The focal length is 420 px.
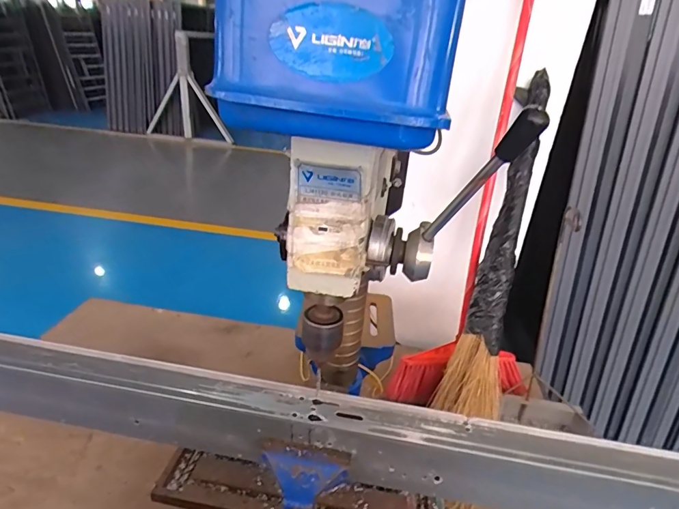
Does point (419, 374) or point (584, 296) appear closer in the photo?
point (419, 374)

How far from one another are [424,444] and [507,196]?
62.2 cm

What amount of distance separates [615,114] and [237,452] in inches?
42.10

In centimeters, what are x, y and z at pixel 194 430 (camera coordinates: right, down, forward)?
(-21.0, 25.5, 61.2)

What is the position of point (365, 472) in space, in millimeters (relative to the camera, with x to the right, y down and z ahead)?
(37, 308, 597)

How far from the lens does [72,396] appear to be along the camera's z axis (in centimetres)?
61.9

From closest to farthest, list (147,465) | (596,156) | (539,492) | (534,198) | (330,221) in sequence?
(330,221) < (539,492) < (147,465) < (596,156) < (534,198)

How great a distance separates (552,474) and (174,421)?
1.715 ft

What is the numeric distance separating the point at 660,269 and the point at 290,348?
100.2cm

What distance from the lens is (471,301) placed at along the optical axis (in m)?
0.973

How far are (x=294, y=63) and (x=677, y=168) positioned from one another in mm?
1094

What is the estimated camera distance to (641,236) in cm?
108.2

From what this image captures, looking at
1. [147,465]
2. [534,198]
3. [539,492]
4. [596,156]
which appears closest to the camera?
[539,492]

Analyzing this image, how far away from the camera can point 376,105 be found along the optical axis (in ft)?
0.997

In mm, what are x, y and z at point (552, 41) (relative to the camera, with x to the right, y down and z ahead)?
(479, -479, 954)

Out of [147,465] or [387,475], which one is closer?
[387,475]

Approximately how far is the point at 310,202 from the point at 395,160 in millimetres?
262

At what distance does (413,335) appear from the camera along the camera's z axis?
1327 mm

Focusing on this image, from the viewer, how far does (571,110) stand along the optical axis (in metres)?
1.020

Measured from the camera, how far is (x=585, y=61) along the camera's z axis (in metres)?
0.964

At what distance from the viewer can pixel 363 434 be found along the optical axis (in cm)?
57.1

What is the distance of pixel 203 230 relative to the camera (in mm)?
2443
